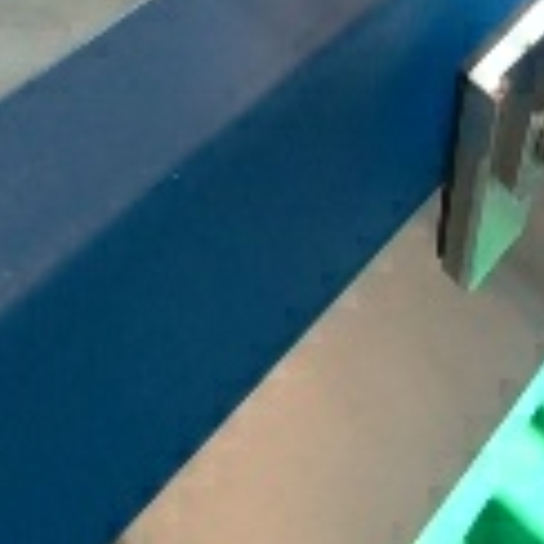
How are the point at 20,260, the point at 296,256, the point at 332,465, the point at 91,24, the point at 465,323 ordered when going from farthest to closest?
the point at 465,323 > the point at 91,24 > the point at 332,465 > the point at 296,256 > the point at 20,260

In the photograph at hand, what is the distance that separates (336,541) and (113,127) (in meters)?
0.252

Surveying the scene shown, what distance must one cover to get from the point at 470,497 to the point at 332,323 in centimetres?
16.1

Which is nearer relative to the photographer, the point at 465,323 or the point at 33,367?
the point at 33,367

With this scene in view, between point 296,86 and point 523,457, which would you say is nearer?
point 296,86

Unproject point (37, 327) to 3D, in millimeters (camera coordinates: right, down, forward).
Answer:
(-26, 5, 81)

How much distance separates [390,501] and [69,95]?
27.9 centimetres

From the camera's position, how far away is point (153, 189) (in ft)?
0.282

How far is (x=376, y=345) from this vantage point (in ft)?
1.402

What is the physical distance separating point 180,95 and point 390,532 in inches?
10.55

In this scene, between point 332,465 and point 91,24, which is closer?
point 332,465

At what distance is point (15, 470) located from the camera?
8.5 cm

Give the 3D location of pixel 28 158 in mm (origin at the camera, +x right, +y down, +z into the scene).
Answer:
(-30, -11, 91)

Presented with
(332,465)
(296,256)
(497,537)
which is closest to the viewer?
(296,256)

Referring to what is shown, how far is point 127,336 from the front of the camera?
0.090 meters

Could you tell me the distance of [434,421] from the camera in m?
0.395

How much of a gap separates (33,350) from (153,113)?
27 millimetres

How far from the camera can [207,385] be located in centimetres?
10.2

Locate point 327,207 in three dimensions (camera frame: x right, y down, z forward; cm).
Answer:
(0.9, -0.7, 10.7)

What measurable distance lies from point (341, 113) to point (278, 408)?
271mm

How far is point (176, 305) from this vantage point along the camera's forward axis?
9.4 cm

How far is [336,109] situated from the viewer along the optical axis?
101 mm

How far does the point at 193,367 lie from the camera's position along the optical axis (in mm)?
100
